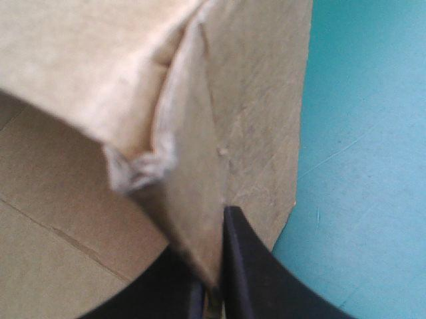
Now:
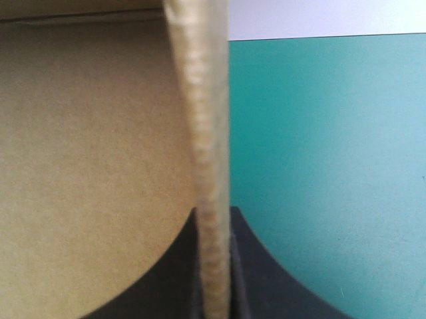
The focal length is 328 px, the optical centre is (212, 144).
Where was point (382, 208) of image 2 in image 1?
[418, 94]
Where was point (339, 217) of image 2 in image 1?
[342, 96]
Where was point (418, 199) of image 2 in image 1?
out of view
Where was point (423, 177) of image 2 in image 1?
out of view
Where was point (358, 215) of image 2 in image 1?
[373, 98]
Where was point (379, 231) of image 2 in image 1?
[400, 127]
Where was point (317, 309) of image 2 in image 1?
on the gripper
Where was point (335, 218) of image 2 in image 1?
[335, 96]
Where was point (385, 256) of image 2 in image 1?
[398, 164]
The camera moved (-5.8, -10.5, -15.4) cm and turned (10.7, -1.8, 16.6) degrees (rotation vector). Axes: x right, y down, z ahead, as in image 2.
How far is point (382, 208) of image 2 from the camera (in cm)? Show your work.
Match in image 1: (418, 94)
Lens distortion: small
Without the rotation = (418, 94) rotated by (-10.7, 1.8, -16.6) degrees = (413, 97)
Disparity in y = 97 − 208 = -111 px
Pixels from centre = 97 − 144 = -47 px
Depth = (focal length × move down − pixels from centre × move ahead) / disparity = (328 × (-10.5) − (-47) × (-15.4)) / (-111) = (-3444 − 723.8) / (-111) = -4167.8 / (-111) = 37.5 cm
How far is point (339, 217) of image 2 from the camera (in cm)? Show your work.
Match in image 1: (342, 96)
Lens distortion: small
Without the rotation = (342, 96) rotated by (-10.7, 1.8, -16.6) degrees = (341, 120)
Disparity in y = 120 − 217 = -97 px
Pixels from centre = 120 − 144 = -24 px
Depth = (focal length × move down − pixels from centre × move ahead) / disparity = (328 × (-10.5) − (-24) × (-15.4)) / (-97) = (-3444 − 369.6) / (-97) = -3813.6 / (-97) = 39.3 cm
